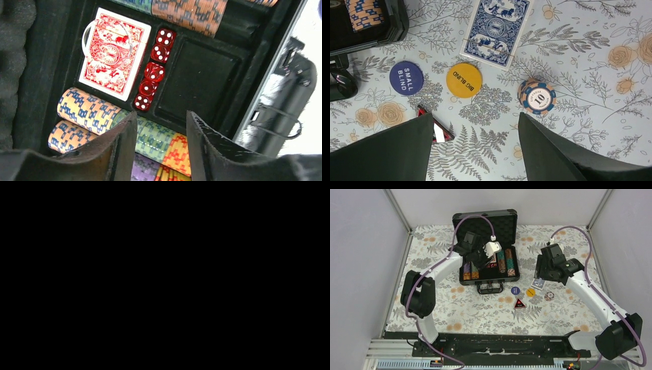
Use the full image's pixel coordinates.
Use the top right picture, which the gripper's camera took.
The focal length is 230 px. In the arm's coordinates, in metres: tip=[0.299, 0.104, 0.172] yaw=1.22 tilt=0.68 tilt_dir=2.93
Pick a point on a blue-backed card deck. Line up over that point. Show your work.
Blue-backed card deck: pixel (497, 25)
Going straight down, the gripper lands at: (488, 79)
Error right in the image ≈ 0.011 m
Error up in the image ≈ 0.069 m
Image right, in the arm's axes = (cos(yaw), sin(yaw)) = (cos(1.22), sin(1.22)) = (0.344, 0.939)
Image up, in the arm's axes = (-sin(yaw), cos(yaw)) = (-0.939, 0.344)
Move = error right × image right + error up × image up = 0.011 × (0.344, 0.939) + 0.069 × (-0.939, 0.344) = (-0.061, 0.034) m
Goal = tip + move = (0.299, 0.104) + (-0.061, 0.034) = (0.238, 0.138) m
Length of the move = √((-0.061)² + 0.034²) = 0.070 m
Lined up to begin with (within 0.02 m)? 0.070 ≥ 0.02, so no
